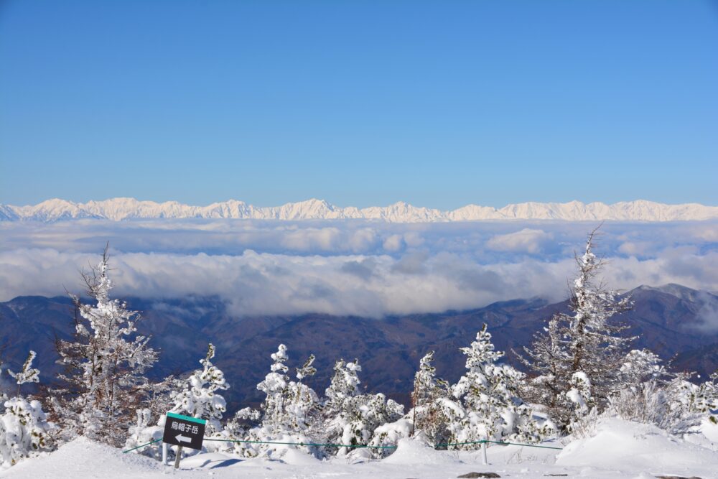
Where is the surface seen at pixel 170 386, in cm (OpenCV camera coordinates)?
(-815, 633, 2420)

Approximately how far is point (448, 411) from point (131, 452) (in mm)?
13349

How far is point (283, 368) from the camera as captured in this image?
28.8 m

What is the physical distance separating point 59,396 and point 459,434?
54.4ft

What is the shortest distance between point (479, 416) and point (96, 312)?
15281 mm

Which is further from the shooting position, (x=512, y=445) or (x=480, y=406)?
(x=480, y=406)

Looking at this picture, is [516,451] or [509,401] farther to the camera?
[509,401]

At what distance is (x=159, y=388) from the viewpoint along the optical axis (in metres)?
22.8

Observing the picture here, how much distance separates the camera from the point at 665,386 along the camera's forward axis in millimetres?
20359

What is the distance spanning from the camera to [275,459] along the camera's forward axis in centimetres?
1335

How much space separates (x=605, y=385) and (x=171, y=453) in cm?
2050

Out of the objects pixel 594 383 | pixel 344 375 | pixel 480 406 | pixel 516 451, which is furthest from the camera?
pixel 344 375

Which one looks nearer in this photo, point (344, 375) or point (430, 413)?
point (430, 413)

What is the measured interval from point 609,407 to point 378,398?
1847cm

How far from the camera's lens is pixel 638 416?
14508 mm

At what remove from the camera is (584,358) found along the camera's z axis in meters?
26.7

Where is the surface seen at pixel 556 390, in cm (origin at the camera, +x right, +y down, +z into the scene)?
(933, 711, 2641)

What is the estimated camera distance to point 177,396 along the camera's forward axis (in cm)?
2145

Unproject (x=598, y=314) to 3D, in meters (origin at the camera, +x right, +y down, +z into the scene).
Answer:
(11.37, 3.55, 26.58)

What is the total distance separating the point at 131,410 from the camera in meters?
21.6

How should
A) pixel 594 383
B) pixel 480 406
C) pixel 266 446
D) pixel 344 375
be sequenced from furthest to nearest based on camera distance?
pixel 344 375 > pixel 594 383 > pixel 480 406 > pixel 266 446

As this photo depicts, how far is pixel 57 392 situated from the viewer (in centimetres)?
2142

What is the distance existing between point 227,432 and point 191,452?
6.36 meters
